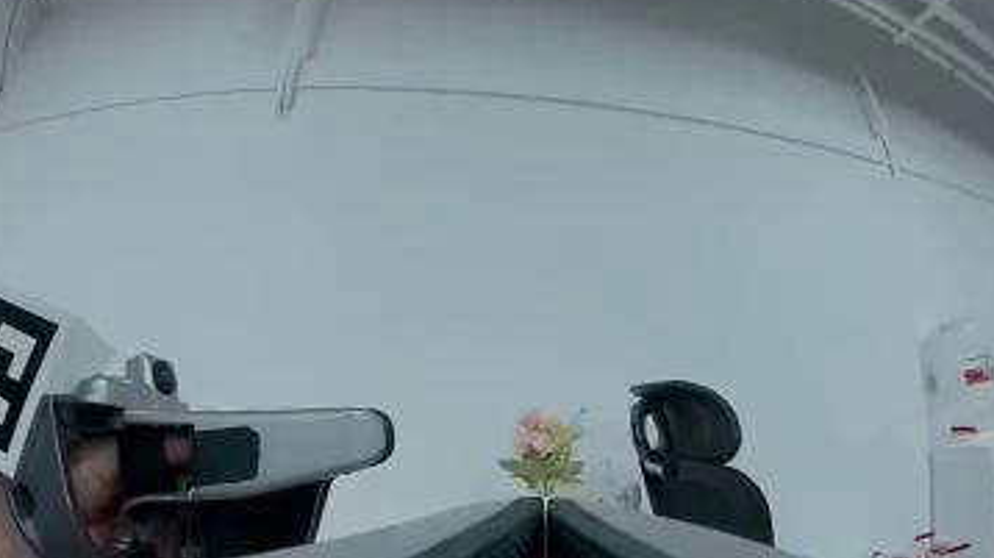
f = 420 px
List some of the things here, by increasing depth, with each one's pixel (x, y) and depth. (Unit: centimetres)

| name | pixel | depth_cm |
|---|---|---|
| pink flower bouquet | [545, 459] | 65.5 |
| black office chair | [687, 437] | 78.4 |

